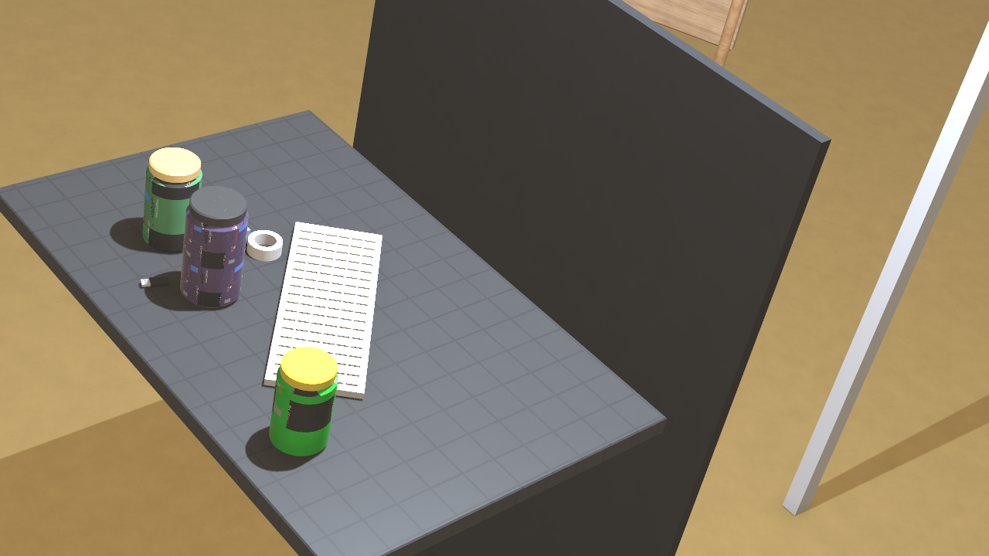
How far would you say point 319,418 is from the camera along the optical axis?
1824mm

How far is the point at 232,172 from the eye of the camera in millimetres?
2322

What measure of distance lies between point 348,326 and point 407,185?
557 millimetres

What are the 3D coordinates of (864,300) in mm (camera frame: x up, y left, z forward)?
(-58, -971, 3939)

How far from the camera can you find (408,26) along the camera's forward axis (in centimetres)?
243.5

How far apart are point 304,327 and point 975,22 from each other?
416.0 centimetres

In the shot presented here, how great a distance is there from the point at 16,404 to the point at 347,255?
1.20 metres

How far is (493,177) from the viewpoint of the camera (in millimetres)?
2377

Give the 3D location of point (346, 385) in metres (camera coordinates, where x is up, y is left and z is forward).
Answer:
(-0.140, 0.193, 1.959)

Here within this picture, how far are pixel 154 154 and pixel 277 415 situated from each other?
1.551 feet

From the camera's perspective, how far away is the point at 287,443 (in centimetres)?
184.1

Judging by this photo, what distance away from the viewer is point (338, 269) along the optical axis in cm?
214.8

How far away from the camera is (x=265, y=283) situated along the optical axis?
211.9 cm

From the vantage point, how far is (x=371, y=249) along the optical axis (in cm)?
220.3

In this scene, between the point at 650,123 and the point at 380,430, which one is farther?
the point at 650,123

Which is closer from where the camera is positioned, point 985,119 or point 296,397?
point 296,397

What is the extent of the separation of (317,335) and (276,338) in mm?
55

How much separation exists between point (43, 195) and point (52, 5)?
7.770 feet

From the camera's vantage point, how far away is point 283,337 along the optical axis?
6.596 ft

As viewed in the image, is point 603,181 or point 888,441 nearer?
point 603,181

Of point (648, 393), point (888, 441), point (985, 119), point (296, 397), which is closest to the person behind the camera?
point (296, 397)

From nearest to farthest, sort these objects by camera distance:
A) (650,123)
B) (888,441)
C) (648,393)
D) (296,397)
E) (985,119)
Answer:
(296,397)
(650,123)
(648,393)
(888,441)
(985,119)

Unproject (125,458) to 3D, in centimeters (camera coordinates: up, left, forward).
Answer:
(-36.0, 73.6, 299.8)
